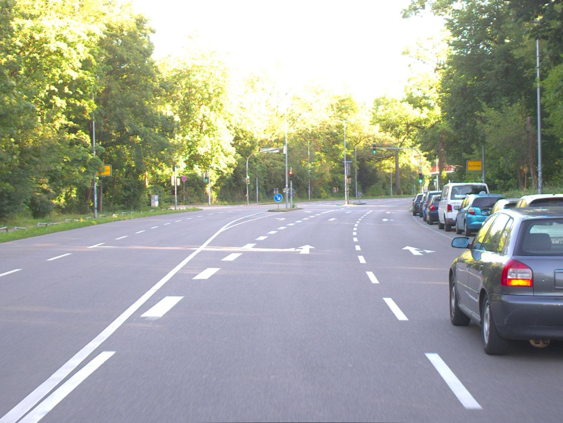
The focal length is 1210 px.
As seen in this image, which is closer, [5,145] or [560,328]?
[560,328]

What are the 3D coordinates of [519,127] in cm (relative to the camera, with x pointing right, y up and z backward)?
(1190, 418, -6016)

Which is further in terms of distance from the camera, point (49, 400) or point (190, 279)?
point (190, 279)

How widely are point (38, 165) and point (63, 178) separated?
10810 mm

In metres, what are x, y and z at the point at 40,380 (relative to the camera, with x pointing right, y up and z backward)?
(-1.90, -1.33, -9.58)

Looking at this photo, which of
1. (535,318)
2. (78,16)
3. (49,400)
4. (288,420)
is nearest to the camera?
(288,420)

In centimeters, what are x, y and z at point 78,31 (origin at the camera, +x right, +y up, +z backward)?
(-1148, 1011, -6832)

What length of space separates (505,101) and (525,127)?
14.8m

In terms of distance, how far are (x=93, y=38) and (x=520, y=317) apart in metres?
60.7

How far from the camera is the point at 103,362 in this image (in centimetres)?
1059

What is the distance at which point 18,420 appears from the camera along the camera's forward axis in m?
7.94

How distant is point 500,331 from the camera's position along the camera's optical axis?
11060 millimetres

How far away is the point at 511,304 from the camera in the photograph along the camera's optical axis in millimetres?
10274

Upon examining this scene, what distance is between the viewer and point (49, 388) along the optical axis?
9.20 meters

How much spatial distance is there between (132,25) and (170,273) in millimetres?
59941

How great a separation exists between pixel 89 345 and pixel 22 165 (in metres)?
45.9

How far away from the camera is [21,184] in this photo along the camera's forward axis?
2129 inches

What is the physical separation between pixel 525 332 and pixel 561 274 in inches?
22.6

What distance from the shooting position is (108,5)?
3136 inches

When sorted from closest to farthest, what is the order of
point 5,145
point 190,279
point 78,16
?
point 190,279, point 5,145, point 78,16

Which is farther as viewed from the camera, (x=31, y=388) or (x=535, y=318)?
(x=535, y=318)

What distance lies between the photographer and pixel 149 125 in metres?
79.2

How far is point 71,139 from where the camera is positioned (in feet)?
228
